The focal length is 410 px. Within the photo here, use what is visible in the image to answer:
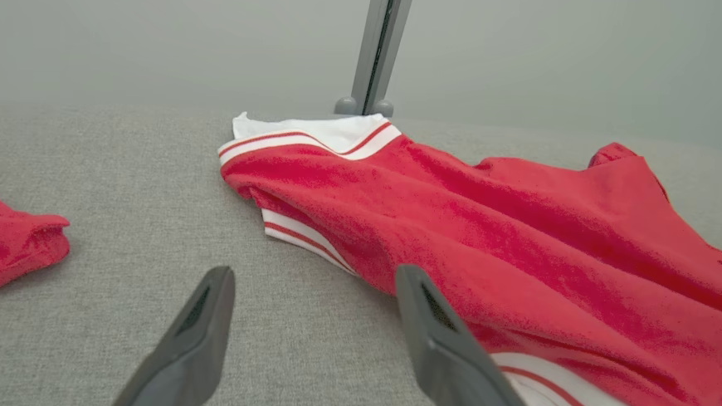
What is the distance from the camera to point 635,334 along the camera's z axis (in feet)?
0.74

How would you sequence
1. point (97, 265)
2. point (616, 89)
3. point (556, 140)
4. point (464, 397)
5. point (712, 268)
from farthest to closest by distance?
point (616, 89) → point (556, 140) → point (712, 268) → point (97, 265) → point (464, 397)

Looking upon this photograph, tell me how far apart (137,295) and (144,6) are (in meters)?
0.56

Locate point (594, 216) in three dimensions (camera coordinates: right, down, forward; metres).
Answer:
(0.151, 0.009, 0.275)

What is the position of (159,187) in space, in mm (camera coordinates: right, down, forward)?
(-139, -11, 272)

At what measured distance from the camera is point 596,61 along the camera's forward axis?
0.84m

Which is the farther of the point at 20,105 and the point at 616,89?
the point at 616,89

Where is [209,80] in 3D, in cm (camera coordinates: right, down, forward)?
(-25.3, -20.3, 68.3)

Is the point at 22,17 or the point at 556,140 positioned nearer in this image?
the point at 556,140

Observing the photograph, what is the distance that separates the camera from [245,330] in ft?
0.64

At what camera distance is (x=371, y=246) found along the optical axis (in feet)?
0.68

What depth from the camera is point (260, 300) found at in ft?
0.69

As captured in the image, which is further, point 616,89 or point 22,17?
point 616,89

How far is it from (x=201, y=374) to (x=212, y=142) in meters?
0.29

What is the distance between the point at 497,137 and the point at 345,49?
35.3 centimetres

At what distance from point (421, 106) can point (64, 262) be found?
27.69 inches

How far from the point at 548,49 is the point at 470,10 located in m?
0.18

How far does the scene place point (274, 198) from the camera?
0.25m

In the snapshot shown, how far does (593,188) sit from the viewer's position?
31.6cm

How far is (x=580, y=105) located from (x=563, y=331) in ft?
2.84

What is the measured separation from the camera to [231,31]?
2.129 ft

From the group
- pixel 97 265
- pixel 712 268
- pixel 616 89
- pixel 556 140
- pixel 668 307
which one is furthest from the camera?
pixel 616 89

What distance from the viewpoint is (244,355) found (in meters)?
0.19
